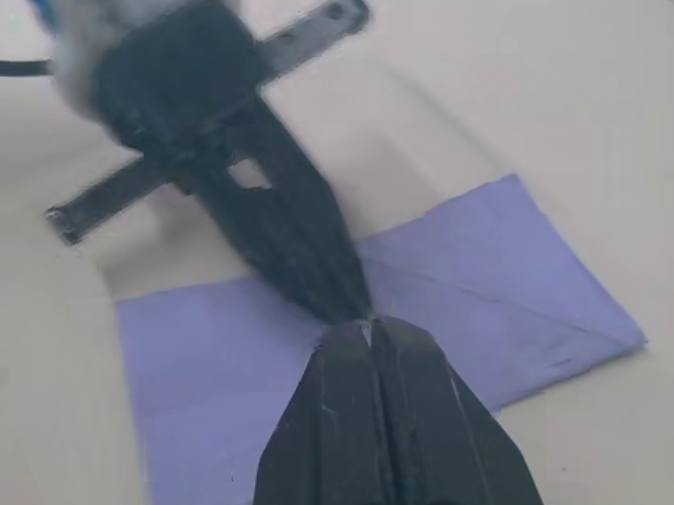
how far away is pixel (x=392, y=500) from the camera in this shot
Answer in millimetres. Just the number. 59
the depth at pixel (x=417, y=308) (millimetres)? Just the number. 171
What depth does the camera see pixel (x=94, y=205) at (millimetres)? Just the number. 169
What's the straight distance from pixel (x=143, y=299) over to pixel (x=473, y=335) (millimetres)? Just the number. 109
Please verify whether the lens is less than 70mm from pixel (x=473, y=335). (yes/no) No.
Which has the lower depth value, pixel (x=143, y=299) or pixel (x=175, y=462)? pixel (x=175, y=462)
